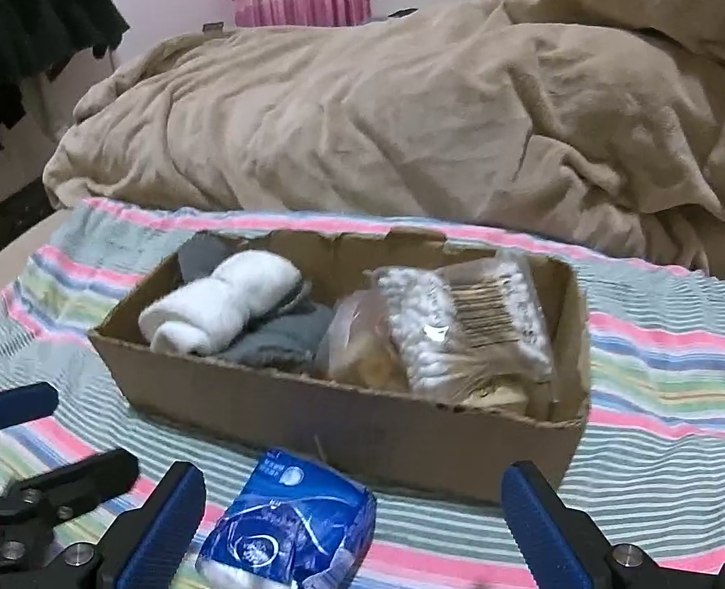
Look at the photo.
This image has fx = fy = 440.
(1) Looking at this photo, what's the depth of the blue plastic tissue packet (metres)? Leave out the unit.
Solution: 0.155
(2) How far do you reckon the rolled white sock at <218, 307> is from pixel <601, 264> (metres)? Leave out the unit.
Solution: 0.286
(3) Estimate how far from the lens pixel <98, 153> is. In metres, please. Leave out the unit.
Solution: 0.583
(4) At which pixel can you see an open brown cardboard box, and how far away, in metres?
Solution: <339, 407>, 0.169 metres
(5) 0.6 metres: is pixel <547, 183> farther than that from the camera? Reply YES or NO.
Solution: NO
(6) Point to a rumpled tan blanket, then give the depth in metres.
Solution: <502, 109>, 0.332 metres
